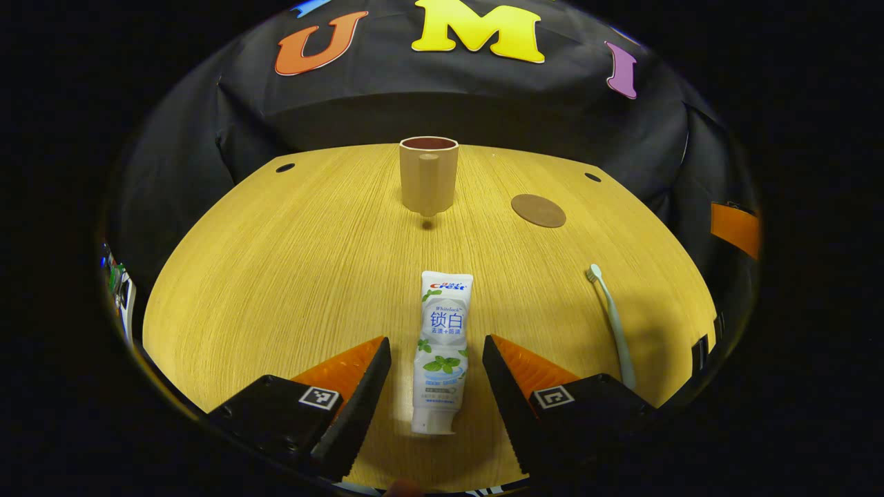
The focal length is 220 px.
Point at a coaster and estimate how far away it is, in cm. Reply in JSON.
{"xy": [537, 210], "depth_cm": 31.0}
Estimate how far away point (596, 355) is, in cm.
15.3
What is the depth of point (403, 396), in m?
0.133
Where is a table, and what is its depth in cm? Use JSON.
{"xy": [290, 276], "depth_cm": 20.0}
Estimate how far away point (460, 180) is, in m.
0.352
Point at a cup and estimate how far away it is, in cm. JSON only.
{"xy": [428, 174], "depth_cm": 22.5}
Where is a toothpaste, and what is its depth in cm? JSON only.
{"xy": [442, 351], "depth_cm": 13.6}
